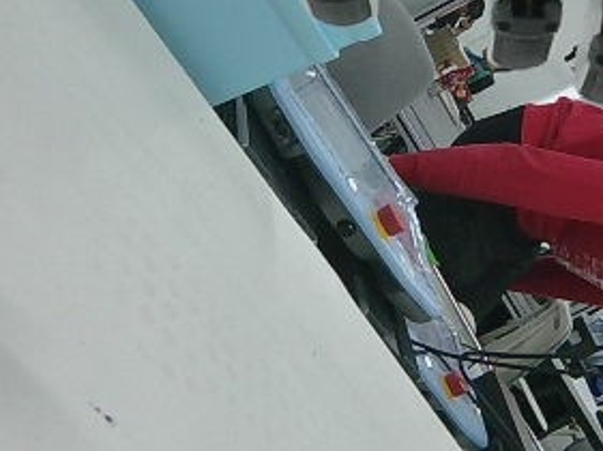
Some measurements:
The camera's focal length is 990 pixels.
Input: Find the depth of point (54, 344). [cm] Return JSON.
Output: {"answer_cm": 35.9}
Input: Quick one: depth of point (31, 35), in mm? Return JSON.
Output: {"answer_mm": 456}
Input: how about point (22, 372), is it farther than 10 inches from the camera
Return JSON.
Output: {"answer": true}
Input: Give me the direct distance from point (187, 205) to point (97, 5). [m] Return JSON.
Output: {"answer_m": 0.121}
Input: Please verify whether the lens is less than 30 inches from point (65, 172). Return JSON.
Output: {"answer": true}
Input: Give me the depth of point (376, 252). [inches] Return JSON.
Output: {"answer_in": 34.3}
